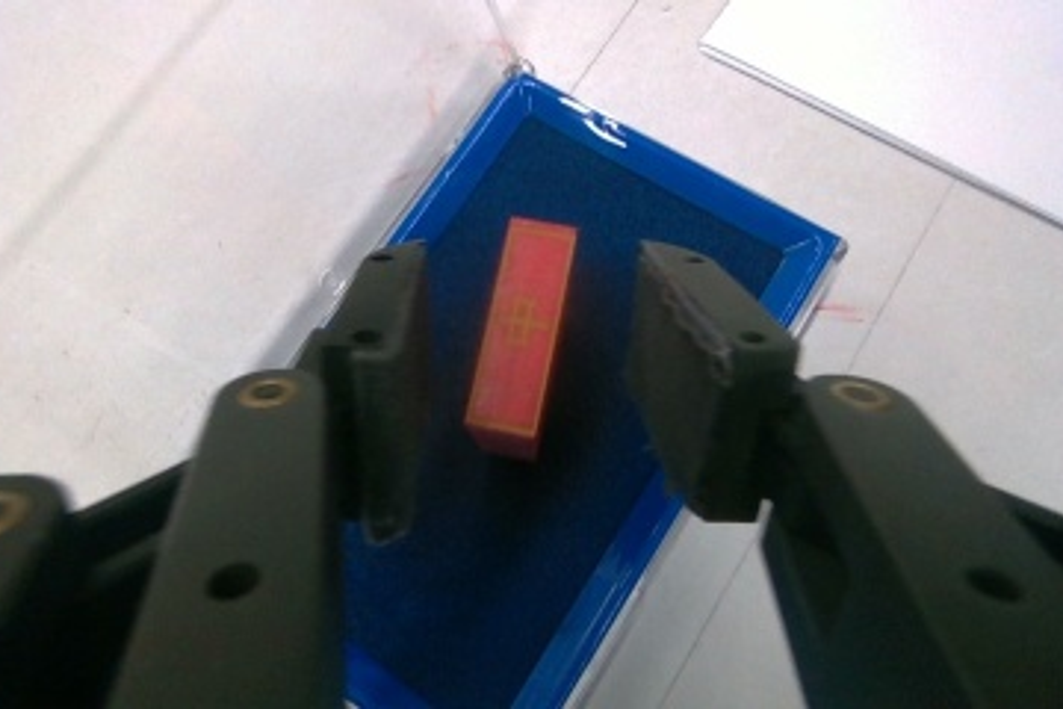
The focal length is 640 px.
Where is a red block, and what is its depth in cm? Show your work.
Position in the image: (527, 338)
Opposite edges: (483, 330), (558, 345)
Apparent size = √((558 − 483)² + (345 − 330)²) = 76 px
Physical size ≈ 1.2 cm
Depth = focal length × physical size ÷ apparent size = 640 × 1.2 ÷ 76 = 10.1 cm
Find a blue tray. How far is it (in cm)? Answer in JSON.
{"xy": [730, 223], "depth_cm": 13.9}
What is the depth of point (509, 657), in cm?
12.1
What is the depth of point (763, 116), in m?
0.16
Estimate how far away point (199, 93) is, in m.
0.18
